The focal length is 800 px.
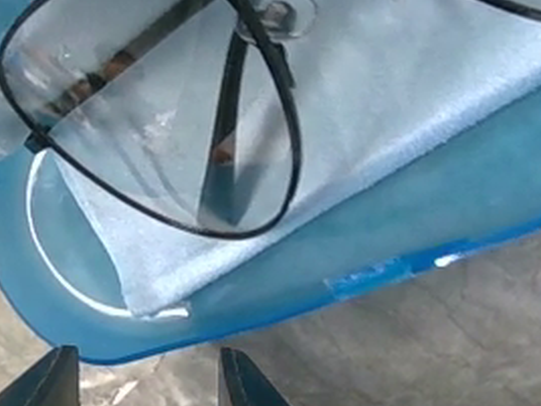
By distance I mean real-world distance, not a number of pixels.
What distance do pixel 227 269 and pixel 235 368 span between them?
0.022 m

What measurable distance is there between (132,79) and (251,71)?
0.067 feet

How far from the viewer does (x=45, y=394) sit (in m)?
0.112

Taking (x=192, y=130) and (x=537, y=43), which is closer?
(x=537, y=43)

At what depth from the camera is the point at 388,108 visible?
0.393 feet

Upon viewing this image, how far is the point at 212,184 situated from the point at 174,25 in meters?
0.028

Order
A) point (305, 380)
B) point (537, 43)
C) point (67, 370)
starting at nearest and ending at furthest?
1. point (537, 43)
2. point (67, 370)
3. point (305, 380)

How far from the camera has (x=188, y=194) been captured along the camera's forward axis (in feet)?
0.455

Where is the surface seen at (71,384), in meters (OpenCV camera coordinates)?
(-0.036, 0.033, 0.138)

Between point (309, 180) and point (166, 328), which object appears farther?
point (166, 328)

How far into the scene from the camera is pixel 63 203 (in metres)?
0.153

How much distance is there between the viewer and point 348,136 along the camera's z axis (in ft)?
0.406

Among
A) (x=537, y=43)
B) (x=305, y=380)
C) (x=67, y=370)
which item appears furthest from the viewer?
(x=305, y=380)

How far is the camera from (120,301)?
156 mm

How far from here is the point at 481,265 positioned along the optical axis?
0.131 metres

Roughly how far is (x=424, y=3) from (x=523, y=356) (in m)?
0.059

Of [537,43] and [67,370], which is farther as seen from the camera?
[67,370]

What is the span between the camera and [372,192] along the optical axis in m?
0.129

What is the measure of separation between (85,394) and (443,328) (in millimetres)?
94

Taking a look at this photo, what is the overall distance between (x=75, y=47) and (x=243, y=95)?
0.028 metres

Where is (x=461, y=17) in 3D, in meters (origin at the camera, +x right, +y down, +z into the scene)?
(0.025, -0.025, 0.112)

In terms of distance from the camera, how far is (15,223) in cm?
15.9

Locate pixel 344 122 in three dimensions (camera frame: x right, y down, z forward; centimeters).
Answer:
(1.1, -1.2, 12.3)
